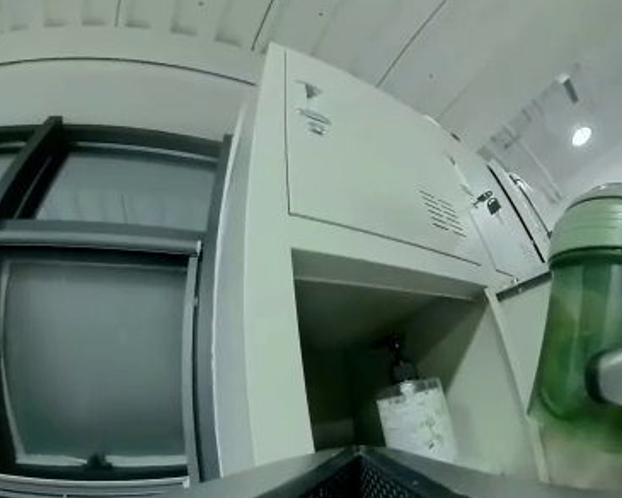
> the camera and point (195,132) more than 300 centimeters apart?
nope
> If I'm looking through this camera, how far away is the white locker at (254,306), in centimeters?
14.0 centimeters
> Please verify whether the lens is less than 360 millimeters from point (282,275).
yep
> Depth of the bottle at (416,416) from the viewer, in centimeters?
18.2 centimeters
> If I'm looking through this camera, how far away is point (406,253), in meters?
0.225 meters
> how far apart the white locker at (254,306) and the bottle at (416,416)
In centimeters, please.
17.5 centimeters
